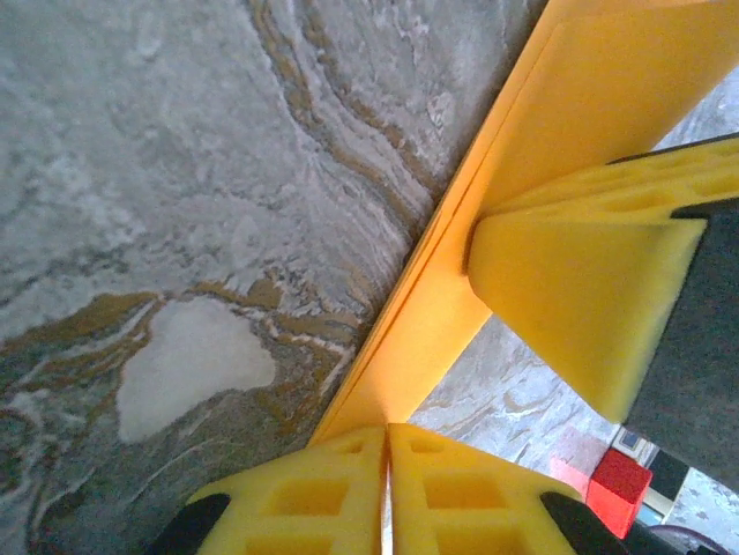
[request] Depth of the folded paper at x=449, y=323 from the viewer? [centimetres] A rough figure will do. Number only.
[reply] 10
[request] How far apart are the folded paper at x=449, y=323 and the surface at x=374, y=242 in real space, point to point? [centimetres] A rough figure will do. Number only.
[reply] 3
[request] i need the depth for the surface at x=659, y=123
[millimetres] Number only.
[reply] 105
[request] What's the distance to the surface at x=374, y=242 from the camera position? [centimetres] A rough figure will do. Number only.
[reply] 7
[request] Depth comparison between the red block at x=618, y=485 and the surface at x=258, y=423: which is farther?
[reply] red block at x=618, y=485
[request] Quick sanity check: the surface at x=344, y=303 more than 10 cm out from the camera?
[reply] No
